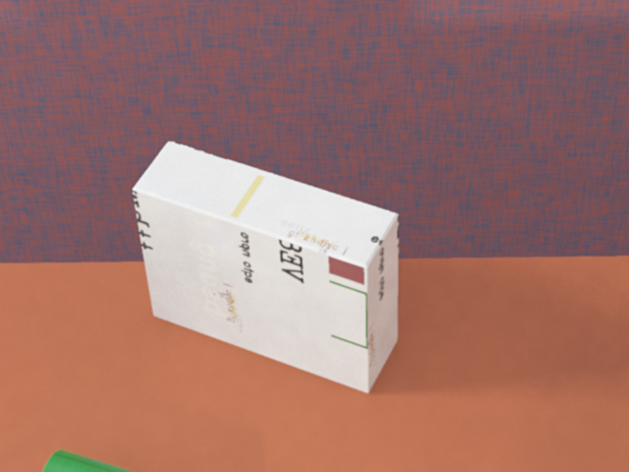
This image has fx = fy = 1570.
closest to cam between the surface at column 300, row 422 and the surface at column 315, row 180? Answer in JSON.
=> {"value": "surface at column 300, row 422"}
At what distance from the camera does the box near column 270, row 264 appear, in centimetres? Answer in JSON.
=> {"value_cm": 52.1}
Depth of the surface at column 288, row 320 from the viewer, in centimetres? Answer in JSON.
=> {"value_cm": 54.0}
What depth would a depth sensor at the camera report for the surface at column 441, row 241, in centimetres? Answer in JSON.
=> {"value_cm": 96.7}
Can you tell me whether the surface at column 535, row 196 or the surface at column 317, row 388 is closer to the camera? Answer in JSON.
=> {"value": "surface at column 317, row 388"}
At what distance from the camera does the surface at column 384, row 6 appear, in centimetres? Answer in JSON.
=> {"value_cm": 83.0}
I need the actual distance from the surface at column 317, row 388 to the box near column 270, row 264, not the on-screen one. In centimetres, please. Answer in JSON.
=> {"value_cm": 5.6}
